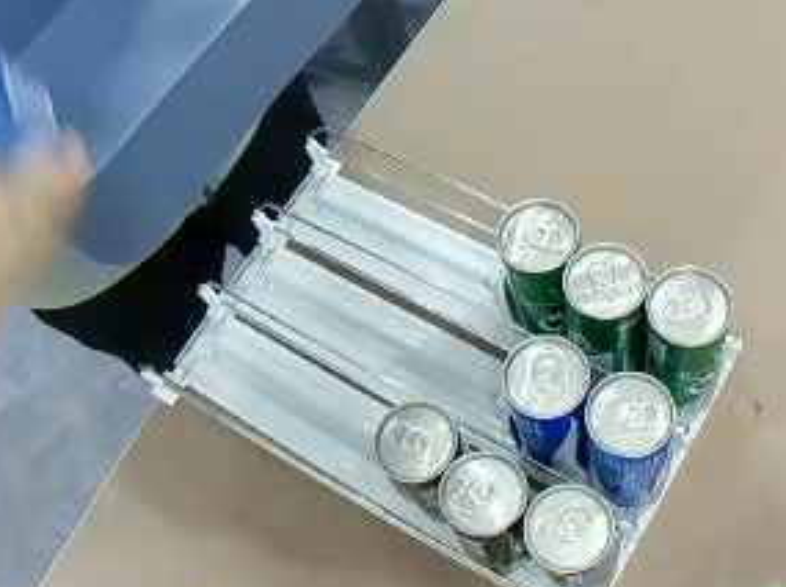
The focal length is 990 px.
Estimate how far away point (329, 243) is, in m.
0.784
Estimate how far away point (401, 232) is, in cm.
78.1
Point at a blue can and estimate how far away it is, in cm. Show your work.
Pixel: (632, 414)
Edge pixels: (588, 440), (671, 440)
Size in pixels = 671 - 588 = 83 px
Physical size ≈ 4.7 cm
Distance from the camera = focal length * physical size / size in pixels = 990 * 4.7 / 83 = 56.1 cm
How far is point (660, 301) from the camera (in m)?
0.583
